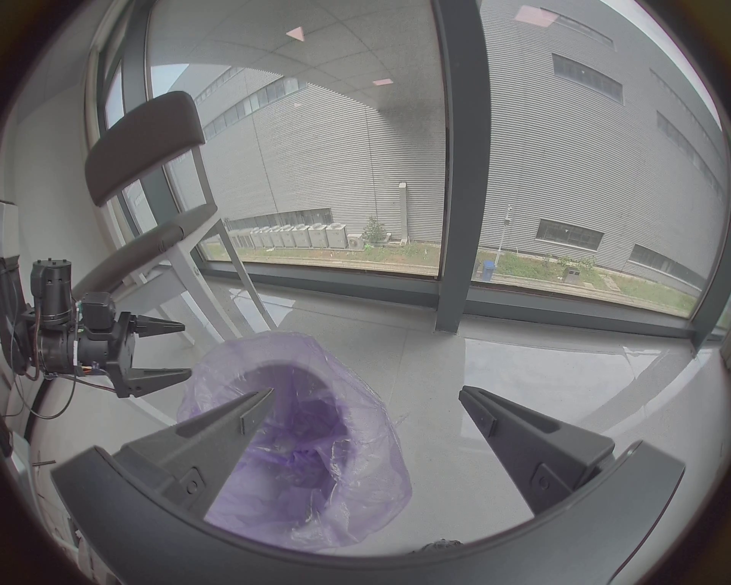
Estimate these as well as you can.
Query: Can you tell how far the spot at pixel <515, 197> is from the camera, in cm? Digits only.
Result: 37.8
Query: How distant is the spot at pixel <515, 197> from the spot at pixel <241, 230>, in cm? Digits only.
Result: 101.4
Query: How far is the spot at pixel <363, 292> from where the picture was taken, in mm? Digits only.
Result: 661
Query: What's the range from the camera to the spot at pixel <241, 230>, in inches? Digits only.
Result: 31.2
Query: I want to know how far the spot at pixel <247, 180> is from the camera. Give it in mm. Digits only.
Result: 613
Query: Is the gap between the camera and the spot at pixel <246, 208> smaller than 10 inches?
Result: No.
